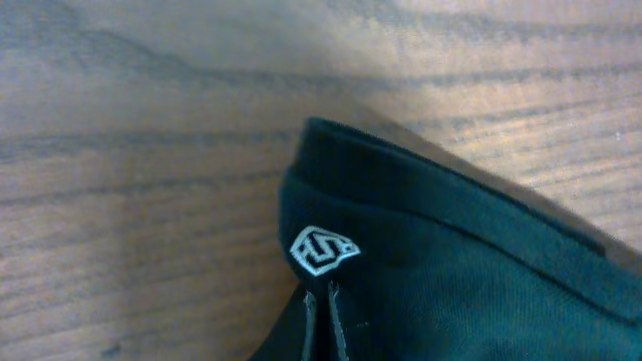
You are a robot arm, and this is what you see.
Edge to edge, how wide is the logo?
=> 1.4 cm.
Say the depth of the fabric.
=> 10.2 cm.
